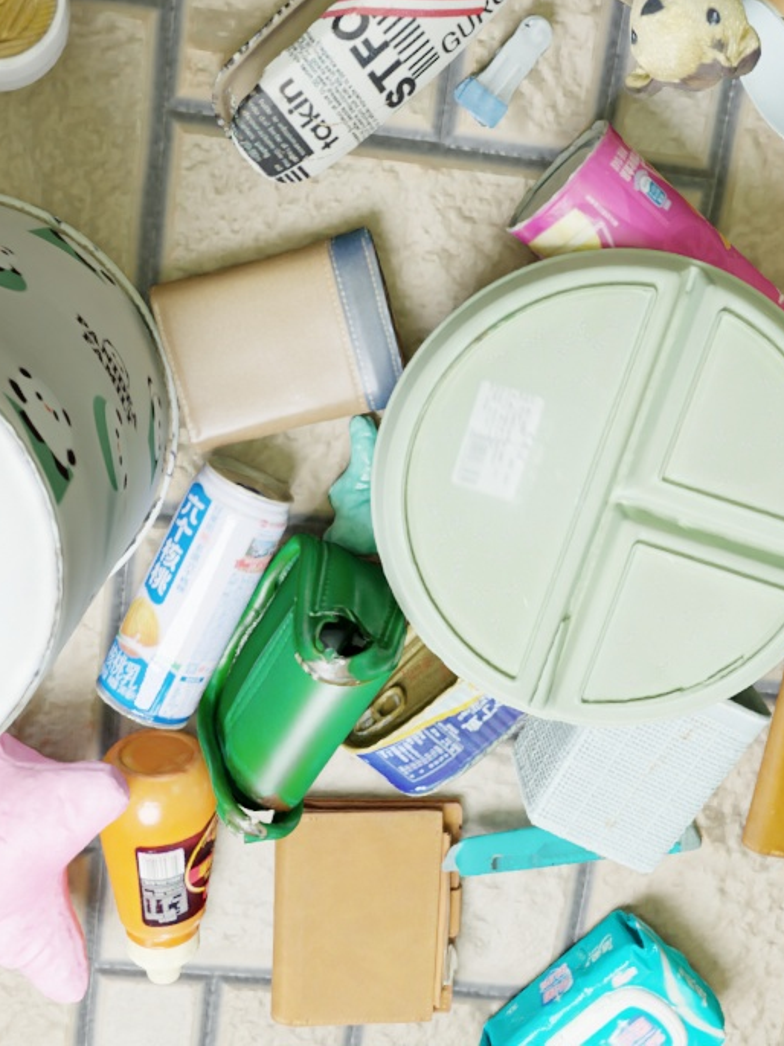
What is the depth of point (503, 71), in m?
0.662
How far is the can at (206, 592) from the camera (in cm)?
71.5
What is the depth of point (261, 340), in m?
0.678
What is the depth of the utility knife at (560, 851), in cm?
78.5
